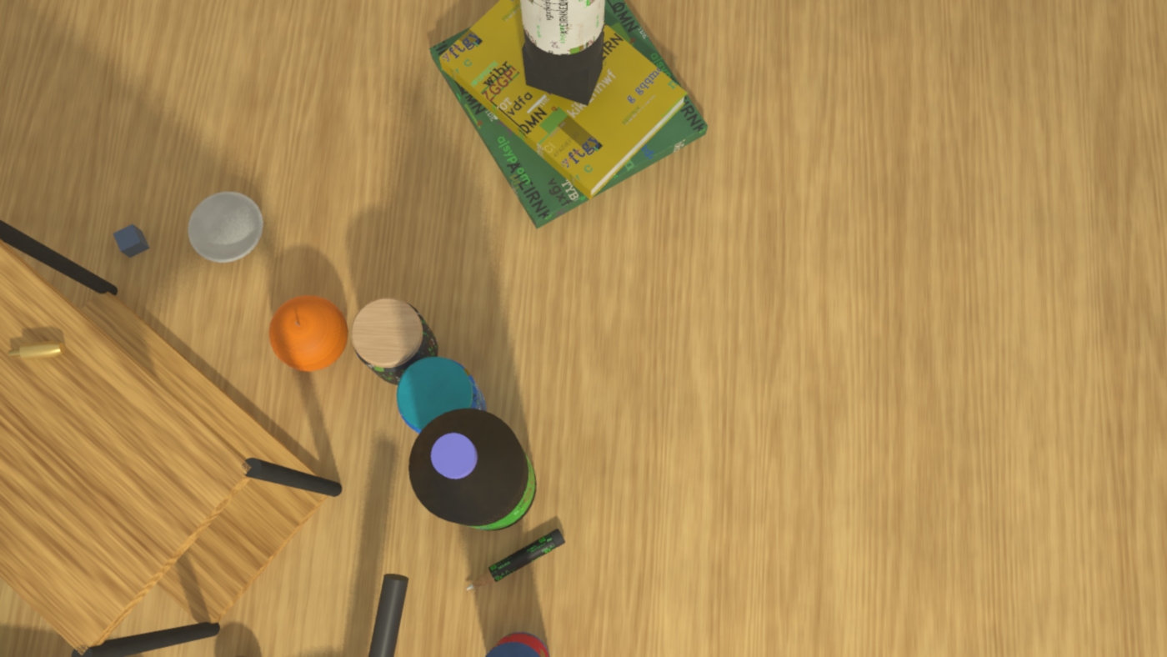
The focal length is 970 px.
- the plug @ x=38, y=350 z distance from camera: 72.7 cm
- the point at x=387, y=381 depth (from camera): 97.5 cm
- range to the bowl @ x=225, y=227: 102.3 cm
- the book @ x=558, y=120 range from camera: 100.5 cm
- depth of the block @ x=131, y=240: 100.0 cm
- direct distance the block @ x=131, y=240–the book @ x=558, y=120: 45.8 cm
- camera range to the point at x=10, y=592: 94.2 cm
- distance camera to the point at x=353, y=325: 90.0 cm
